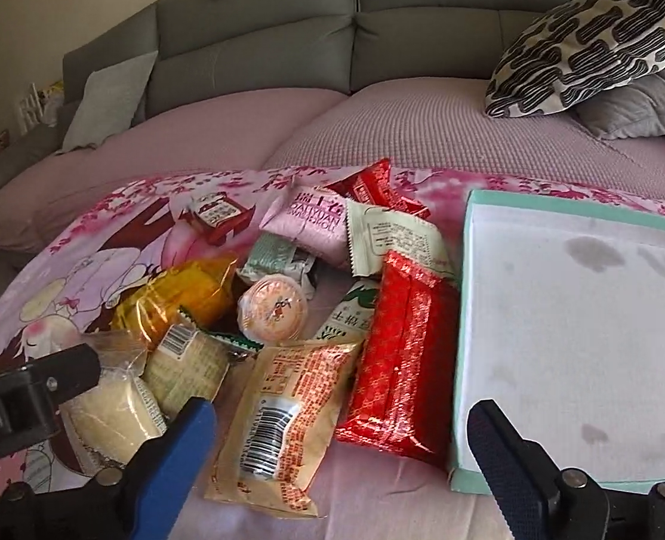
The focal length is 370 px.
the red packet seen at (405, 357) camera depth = 178 mm
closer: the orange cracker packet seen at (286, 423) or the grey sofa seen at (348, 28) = The orange cracker packet
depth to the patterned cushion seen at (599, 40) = 327 mm
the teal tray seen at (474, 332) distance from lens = 211 mm
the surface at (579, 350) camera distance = 184 mm
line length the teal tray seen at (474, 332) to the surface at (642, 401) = 118 mm
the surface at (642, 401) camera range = 145 mm
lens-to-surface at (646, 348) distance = 170 mm
